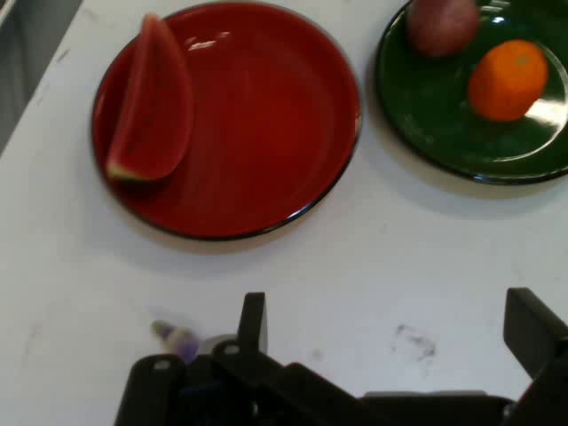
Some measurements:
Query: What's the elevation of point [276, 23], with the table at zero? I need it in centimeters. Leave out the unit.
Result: 3.2
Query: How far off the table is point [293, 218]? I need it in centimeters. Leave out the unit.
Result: 1.9
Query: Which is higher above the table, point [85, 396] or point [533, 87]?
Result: point [533, 87]
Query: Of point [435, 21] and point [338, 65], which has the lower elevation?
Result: point [338, 65]
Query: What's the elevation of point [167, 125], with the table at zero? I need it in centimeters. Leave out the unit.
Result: 5.3
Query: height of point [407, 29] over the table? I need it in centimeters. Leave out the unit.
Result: 3.5
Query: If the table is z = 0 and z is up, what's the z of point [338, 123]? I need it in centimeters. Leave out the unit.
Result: 1.8
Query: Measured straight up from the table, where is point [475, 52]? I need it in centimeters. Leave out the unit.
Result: 0.0
